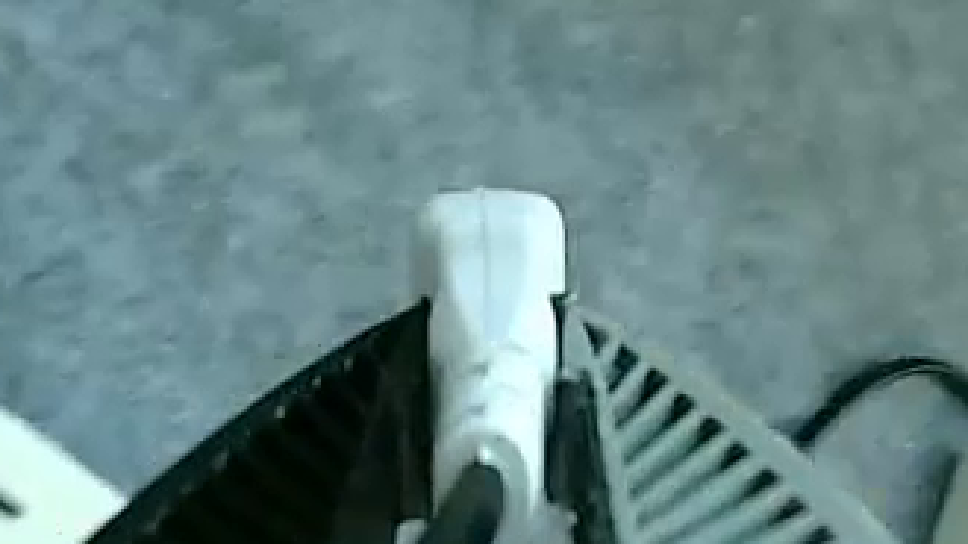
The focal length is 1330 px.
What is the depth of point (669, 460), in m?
0.104
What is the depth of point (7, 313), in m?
0.182
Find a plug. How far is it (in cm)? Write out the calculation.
Location: (489, 248)
Opposite edges: (431, 355), (557, 355)
Size in the image = 557 − 431 = 126 px
Actual size ≈ 1.2 cm
Depth = focal length × actual size / size in the image = 1330 × 1.2 / 126 = 12.7 cm
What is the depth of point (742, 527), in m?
0.096
